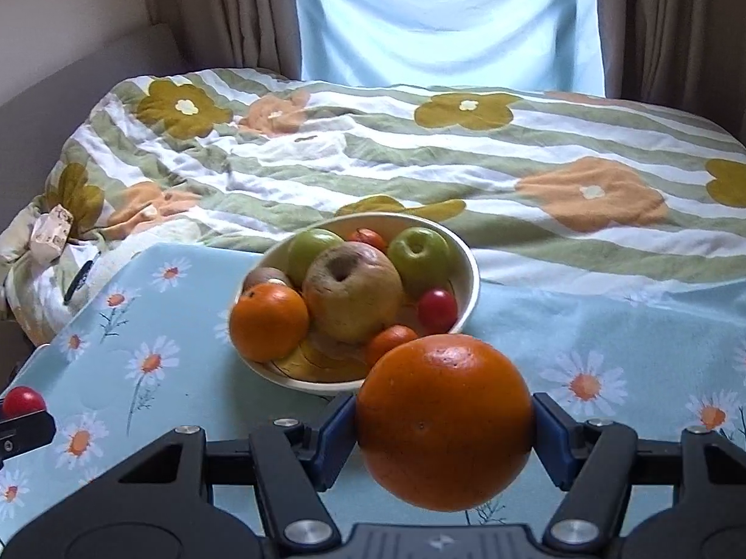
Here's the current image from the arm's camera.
Question: To centre the light blue daisy-print cloth at <145, 362> in the photo, should the camera be panned right or left?
Answer: Left.

Question: Sliding the light blue daisy-print cloth at <145, 362> straight sideways out of the frame, which way is the longer trip, left or right?
Answer: Right.

